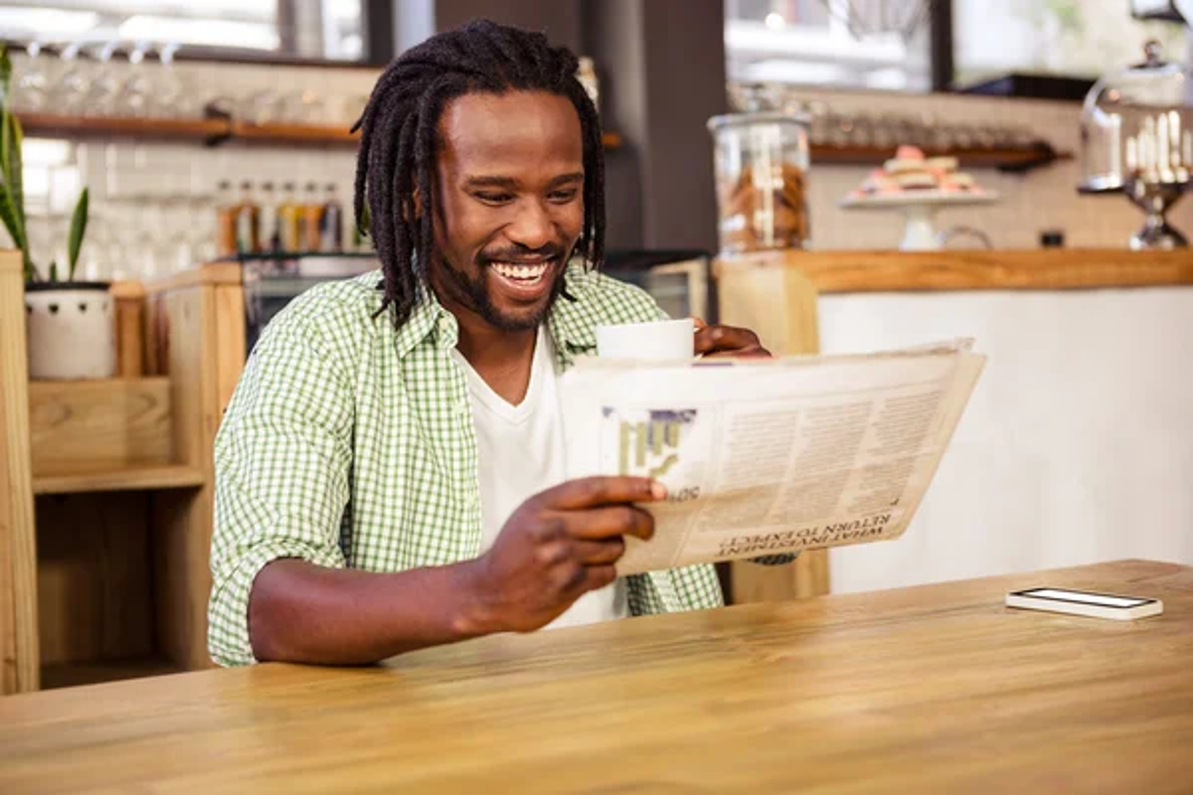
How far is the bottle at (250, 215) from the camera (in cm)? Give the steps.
Edge pixels: (248, 180), (249, 253)
Actual size across the view: about 23.0 cm
Size in the image = sqrt((249 - 248)^2 + (253 - 180)^2) = 73 px
Focal length: about 1500 px
Distance from the camera = focal length * actual size / size in the image = 1500 * 23.0 / 73 = 472.6 cm
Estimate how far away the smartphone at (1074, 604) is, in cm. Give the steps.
Edge pixels: (1006, 595), (1160, 613)
Actual size across the view: about 13.4 cm
Size in the image = sqrt((1160 - 1006)^2 + (613 - 595)^2) = 155 px
Distance from the camera = focal length * actual size / size in the image = 1500 * 13.4 / 155 = 129.7 cm
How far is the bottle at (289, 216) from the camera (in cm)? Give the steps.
Edge pixels: (289, 188), (289, 252)
Actual size across the view: about 20.2 cm
Size in the image = 252 - 188 = 64 px
Distance from the camera = focal length * actual size / size in the image = 1500 * 20.2 / 64 = 473.4 cm
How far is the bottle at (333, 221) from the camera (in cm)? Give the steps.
Edge pixels: (331, 182), (333, 252)
Actual size across the view: about 22.0 cm
Size in the image = sqrt((333 - 331)^2 + (252 - 182)^2) = 70 px
Distance from the camera = focal length * actual size / size in the image = 1500 * 22.0 / 70 = 471.4 cm
